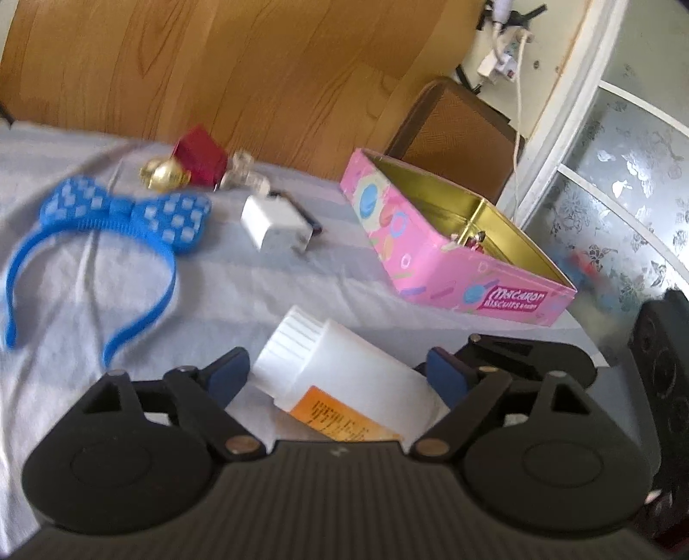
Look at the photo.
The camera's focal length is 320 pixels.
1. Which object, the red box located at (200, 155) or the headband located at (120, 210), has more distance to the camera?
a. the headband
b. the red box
b
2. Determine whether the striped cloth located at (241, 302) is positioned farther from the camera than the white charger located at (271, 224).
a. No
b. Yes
a
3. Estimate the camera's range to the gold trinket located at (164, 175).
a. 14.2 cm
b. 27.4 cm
b
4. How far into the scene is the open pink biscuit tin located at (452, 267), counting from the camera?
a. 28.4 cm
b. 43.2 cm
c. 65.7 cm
a
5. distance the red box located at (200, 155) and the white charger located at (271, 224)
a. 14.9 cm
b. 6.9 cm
a
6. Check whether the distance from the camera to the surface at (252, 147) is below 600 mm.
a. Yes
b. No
a
